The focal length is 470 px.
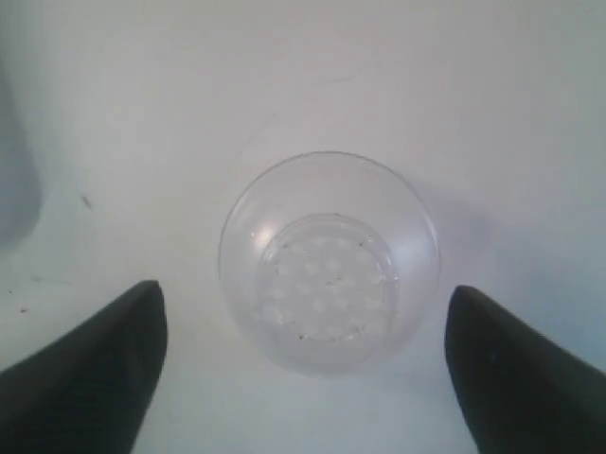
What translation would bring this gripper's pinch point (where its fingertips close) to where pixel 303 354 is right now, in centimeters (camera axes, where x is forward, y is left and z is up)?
(7.7, 0.1, -2.9)

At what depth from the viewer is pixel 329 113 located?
19.4 centimetres

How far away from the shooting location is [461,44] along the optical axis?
0.623ft

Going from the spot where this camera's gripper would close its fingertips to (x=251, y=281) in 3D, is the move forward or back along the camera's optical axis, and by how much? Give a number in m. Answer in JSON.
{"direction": "forward", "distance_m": 0.078}

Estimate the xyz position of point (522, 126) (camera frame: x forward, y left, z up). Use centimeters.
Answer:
(18.8, -8.8, 3.2)

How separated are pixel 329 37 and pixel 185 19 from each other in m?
0.062

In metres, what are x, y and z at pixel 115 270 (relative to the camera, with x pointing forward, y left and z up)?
(0.203, 0.081, -0.028)

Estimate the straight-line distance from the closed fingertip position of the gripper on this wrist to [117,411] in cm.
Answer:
4.7

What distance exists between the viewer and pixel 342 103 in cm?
19.4

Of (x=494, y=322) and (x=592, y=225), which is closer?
(x=494, y=322)

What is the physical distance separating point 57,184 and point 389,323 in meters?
0.154

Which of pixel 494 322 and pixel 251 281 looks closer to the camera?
pixel 494 322

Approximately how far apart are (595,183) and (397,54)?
0.094m

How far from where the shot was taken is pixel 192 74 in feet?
0.651

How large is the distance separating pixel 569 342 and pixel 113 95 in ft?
0.704

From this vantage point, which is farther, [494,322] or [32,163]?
[32,163]

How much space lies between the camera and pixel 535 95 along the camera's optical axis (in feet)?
0.616

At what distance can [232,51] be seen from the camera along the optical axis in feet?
0.647

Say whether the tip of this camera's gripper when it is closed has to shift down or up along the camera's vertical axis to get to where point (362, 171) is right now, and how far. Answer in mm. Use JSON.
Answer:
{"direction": "up", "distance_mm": 48}

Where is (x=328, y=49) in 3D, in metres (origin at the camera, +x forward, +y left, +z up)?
(0.194, -0.011, 0.065)

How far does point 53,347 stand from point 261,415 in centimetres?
13.3

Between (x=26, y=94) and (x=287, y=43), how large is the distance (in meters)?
0.115

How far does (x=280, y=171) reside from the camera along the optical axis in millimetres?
196

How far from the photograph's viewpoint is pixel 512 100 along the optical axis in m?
0.189

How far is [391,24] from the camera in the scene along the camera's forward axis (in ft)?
0.629
